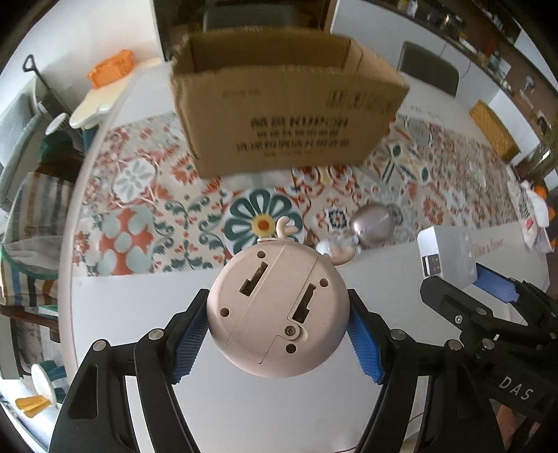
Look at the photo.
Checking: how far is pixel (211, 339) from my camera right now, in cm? 19.8
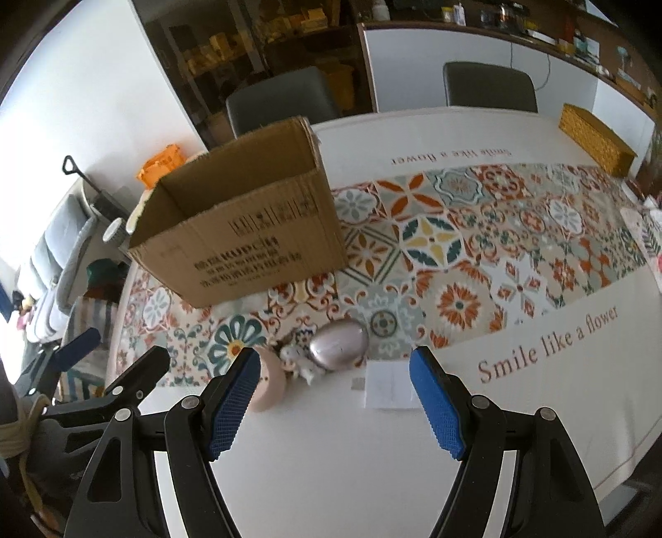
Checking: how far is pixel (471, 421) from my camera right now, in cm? 6.6
